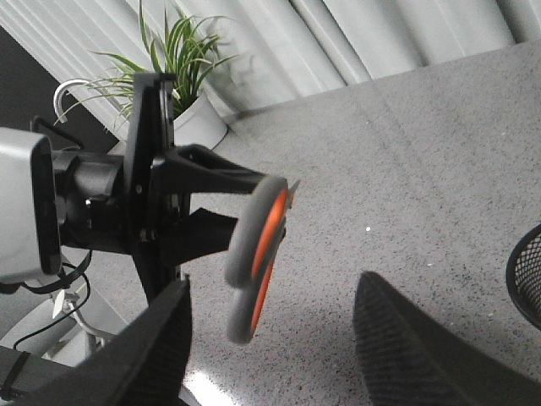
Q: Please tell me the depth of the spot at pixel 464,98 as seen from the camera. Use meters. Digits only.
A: 0.564
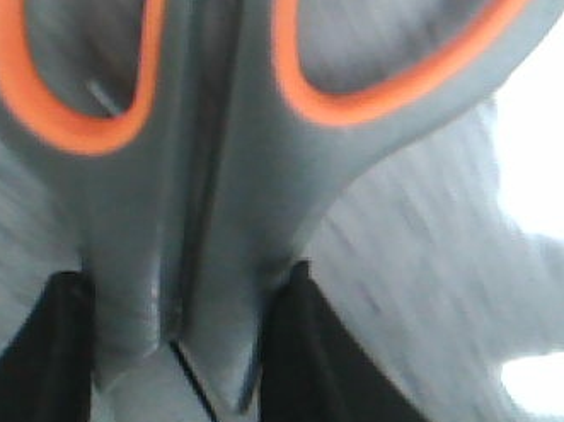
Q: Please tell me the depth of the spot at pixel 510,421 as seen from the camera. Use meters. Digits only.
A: 0.148
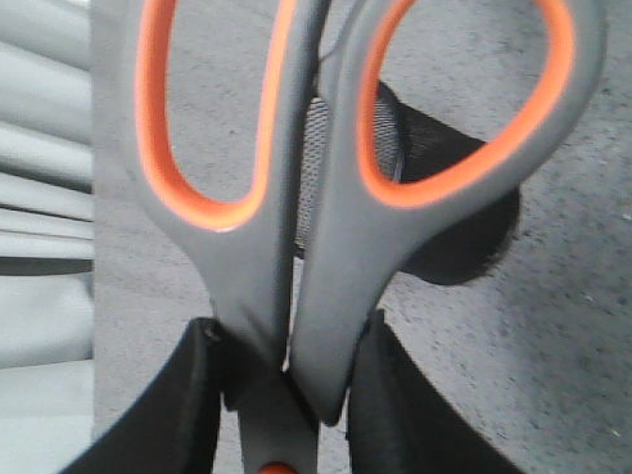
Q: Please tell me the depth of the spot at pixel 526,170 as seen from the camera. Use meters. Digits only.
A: 0.097
